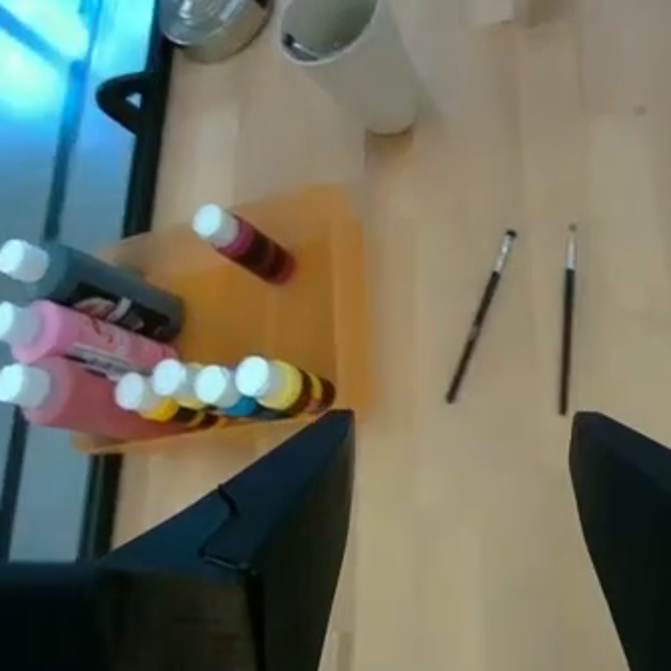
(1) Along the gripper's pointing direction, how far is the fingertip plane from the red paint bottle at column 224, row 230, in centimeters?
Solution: 38.7 cm along the approach axis.
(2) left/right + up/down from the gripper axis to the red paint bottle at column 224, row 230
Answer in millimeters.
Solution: In the tool frame, pointing the fingers straight at the red paint bottle at column 224, row 230 calls for a shift of 145 mm left and 44 mm down.
